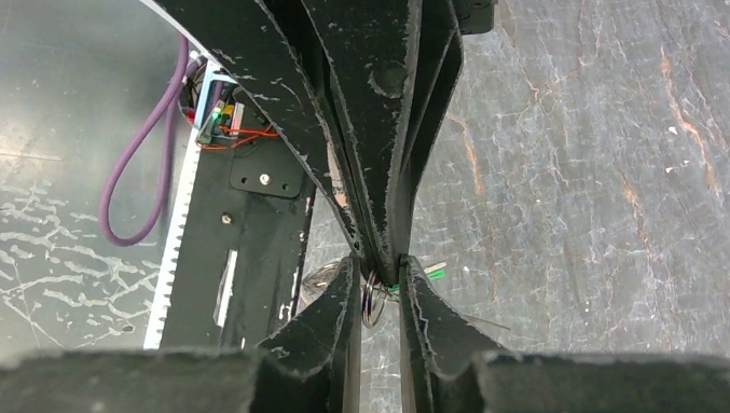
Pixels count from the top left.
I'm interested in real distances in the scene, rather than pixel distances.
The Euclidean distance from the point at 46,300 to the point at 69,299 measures 20 mm.
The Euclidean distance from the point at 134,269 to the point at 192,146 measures 129 mm.
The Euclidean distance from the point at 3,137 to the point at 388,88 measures 507 mm.
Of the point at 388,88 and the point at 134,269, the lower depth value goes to the point at 388,88.
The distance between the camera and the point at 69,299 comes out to 436 mm.
